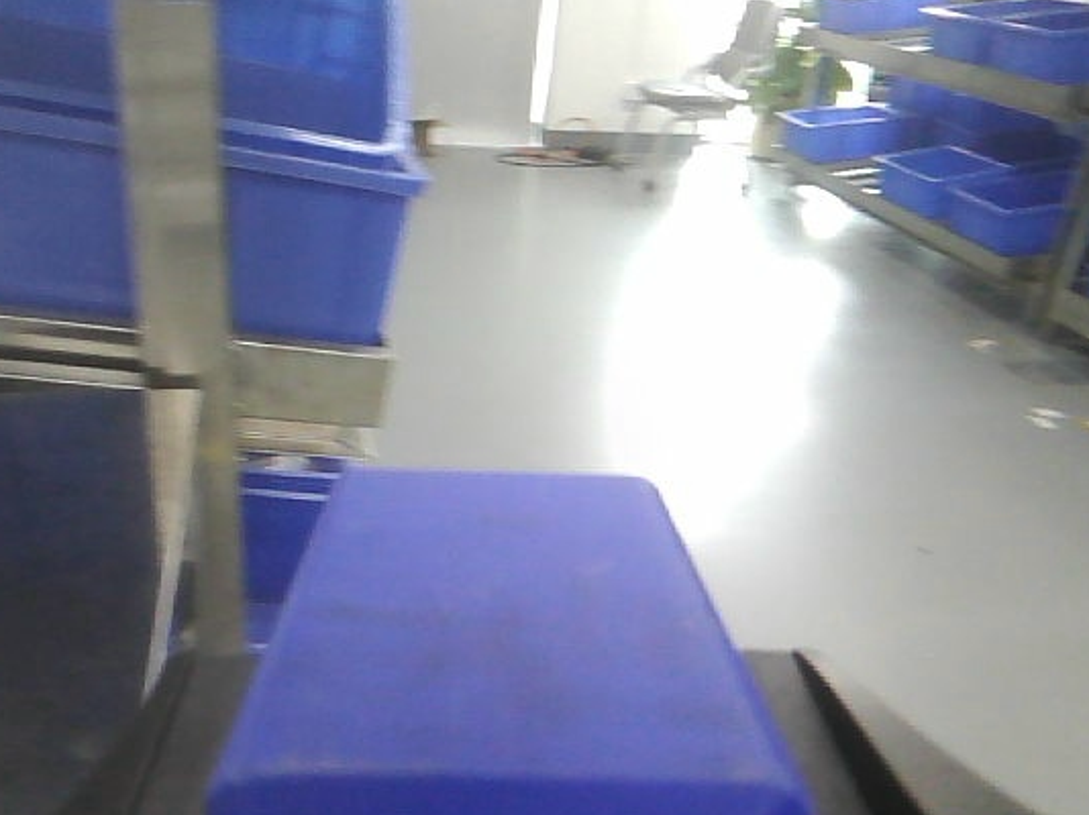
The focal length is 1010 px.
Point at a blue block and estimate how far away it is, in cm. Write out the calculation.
Location: (504, 756)
Endpoints: (239, 719), (767, 719)
Apparent span = 767 − 239 = 528 px
Real span ≈ 4.0 cm
Distance = focal length × real span ÷ apparent span = 1010 × 4.0 ÷ 528 = 7.7 cm
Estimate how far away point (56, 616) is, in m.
0.508
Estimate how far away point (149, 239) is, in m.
0.711
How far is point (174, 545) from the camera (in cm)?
57.1
